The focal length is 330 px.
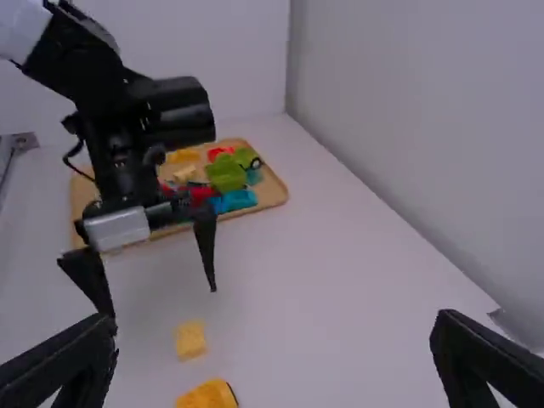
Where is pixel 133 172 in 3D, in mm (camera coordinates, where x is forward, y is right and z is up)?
(306, -128, 32)

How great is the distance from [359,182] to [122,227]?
1.806ft

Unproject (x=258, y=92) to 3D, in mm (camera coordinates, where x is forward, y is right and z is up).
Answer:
(904, -39, 314)

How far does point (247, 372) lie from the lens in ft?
1.25

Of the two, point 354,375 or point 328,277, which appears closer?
point 354,375

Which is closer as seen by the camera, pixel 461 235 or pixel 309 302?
pixel 309 302

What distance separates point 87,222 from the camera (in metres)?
0.23

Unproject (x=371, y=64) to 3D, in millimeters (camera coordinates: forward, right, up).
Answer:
(634, 189, 275)

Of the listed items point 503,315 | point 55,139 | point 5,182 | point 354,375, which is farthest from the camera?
point 55,139

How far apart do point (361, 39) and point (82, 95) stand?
551mm

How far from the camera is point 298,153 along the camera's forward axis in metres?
0.78

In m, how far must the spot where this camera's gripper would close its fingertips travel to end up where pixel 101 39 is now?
0.27

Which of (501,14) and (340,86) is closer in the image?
(501,14)

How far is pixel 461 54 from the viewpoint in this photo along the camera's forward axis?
467 millimetres

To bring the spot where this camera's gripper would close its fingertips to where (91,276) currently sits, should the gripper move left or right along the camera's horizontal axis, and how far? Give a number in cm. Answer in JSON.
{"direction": "left", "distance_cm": 15.6}

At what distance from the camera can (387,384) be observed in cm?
37.6

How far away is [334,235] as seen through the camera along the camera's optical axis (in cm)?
56.6

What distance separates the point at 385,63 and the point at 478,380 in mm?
624

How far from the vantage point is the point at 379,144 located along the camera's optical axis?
66.2 cm

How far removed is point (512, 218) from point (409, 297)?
17.6 cm

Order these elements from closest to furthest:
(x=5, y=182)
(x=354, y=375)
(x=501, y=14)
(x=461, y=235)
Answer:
(x=354, y=375) < (x=501, y=14) < (x=461, y=235) < (x=5, y=182)

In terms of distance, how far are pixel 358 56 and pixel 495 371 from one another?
2.274ft

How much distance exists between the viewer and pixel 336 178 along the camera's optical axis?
27.74 inches

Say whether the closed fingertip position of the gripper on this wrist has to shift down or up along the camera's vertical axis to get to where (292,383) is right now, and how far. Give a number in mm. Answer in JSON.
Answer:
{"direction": "down", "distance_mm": 163}

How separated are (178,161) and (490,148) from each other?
57.1 cm

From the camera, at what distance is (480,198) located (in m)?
0.49

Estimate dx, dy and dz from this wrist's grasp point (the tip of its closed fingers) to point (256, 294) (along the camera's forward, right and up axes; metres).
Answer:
(0.371, -0.024, -0.086)
